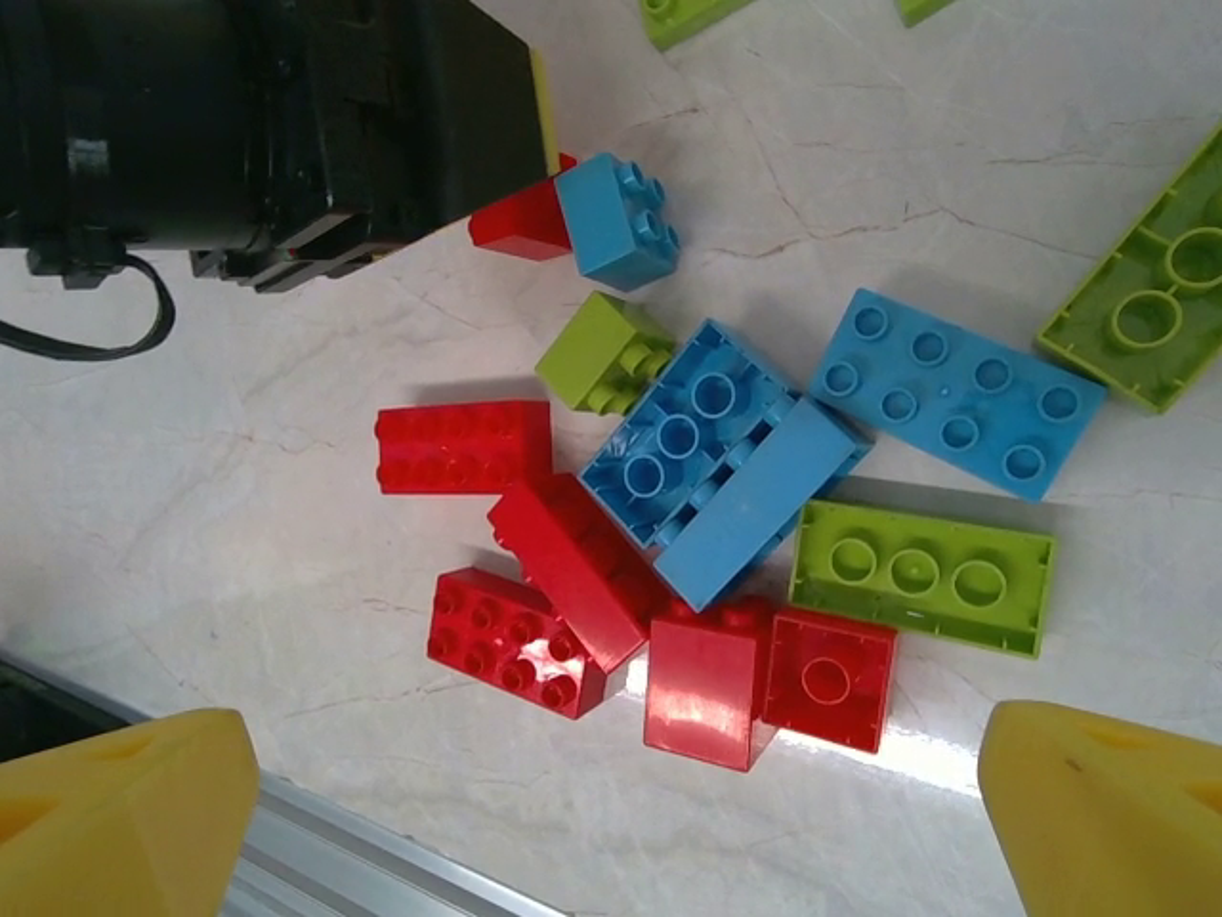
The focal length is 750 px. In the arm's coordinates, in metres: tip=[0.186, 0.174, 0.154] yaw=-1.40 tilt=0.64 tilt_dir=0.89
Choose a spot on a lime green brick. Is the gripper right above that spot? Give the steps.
Lime green brick: at (940, 577)
Where the gripper would land: (822, 585)
Offset right in the image ≈ 0.031 m
Offset up in the image ≈ 0.004 m
Image right, in the arm's axes = (cos(yaw), sin(yaw)) = (cos(-1.40), sin(-1.40)) = (0.170, -0.985)
Image up, in the arm's axes = (-sin(yaw), cos(yaw)) = (0.985, 0.170)
Move = offset right × image right + offset up × image up = 0.031 × (0.170, -0.985) + 0.004 × (0.985, 0.170) = (0.009, -0.030) m
Goal = tip + move = (0.186, 0.174) + (0.009, -0.030) = (0.195, 0.144) m
Distance to move = √(0.009² + (-0.030)²) = 0.031 m
Lined up (within 0.02 m)? 0.031 ≥ 0.02, so no
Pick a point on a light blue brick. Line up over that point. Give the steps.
Light blue brick: at (749, 505)
Where the gripper would land: (822, 585)
Offset right in the image ≈ -0.015 m
Offset up in the image ≈ 0.024 m
Image right, in the arm's axes = (cos(yaw), sin(yaw)) = (cos(-1.40), sin(-1.40)) = (0.170, -0.985)
Image up, in the arm's axes = (-sin(yaw), cos(yaw)) = (0.985, 0.170)
Move = offset right × image right + offset up × image up = -0.015 × (0.170, -0.985) + 0.024 × (0.985, 0.170) = (0.021, 0.019) m
Goal = tip + move = (0.186, 0.174) + (0.021, 0.019) = (0.207, 0.193) m
Distance to move = √(0.021² + 0.019²) = 0.028 m
Already lined up (within 0.02 m)? 0.028 ≥ 0.02, so no
